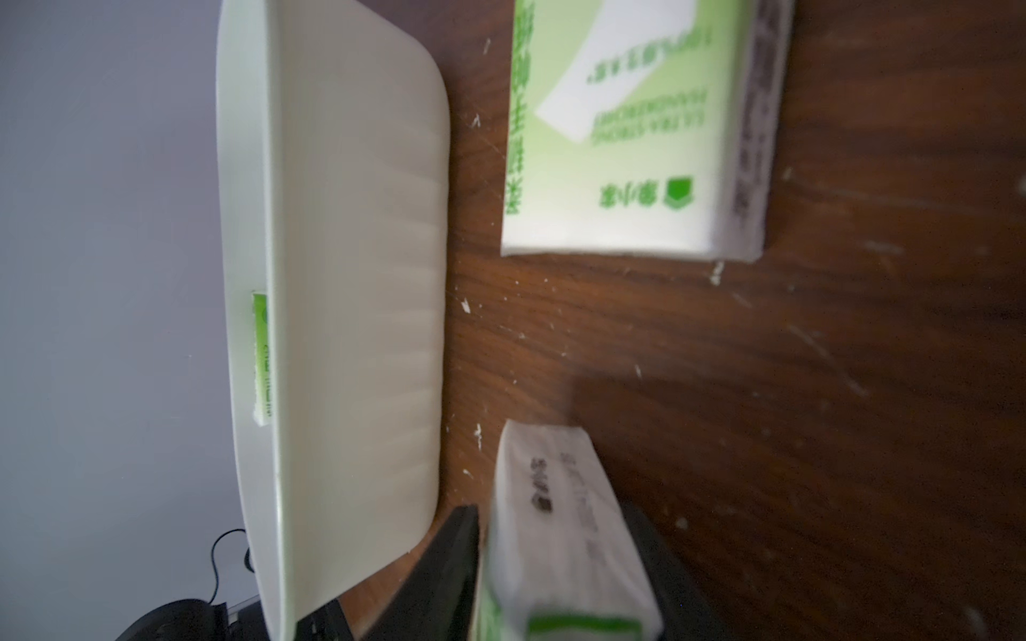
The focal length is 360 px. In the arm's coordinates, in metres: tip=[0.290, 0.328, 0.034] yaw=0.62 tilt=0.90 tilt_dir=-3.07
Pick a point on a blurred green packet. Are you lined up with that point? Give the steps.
Blurred green packet: pixel (556, 527)
Where the gripper would land if it went straight down: (584, 507)
Error right in the image ≈ 0.018 m (measured parallel to the ground, though from here the point appears left of the landing spot)
Error up in the image ≈ 0.014 m (measured parallel to the ground, though from here the point appears below the landing spot)
Image right, in the arm's axes = (cos(yaw), sin(yaw)) = (cos(0.62), sin(0.62)) = (0.814, 0.581)
Image up, in the arm's axes = (-sin(yaw), cos(yaw)) = (-0.581, 0.814)
Move = error right * image right + error up * image up = 0.018 * (0.814, 0.581) + 0.014 * (-0.581, 0.814) = (0.007, 0.022) m
New position = tip + move = (0.290, 0.328) + (0.007, 0.022) = (0.297, 0.350) m
Length of the move = sqrt(0.007^2 + 0.022^2) = 0.023 m
Lined up (within 0.02 m)? 0.023 >= 0.02, so no
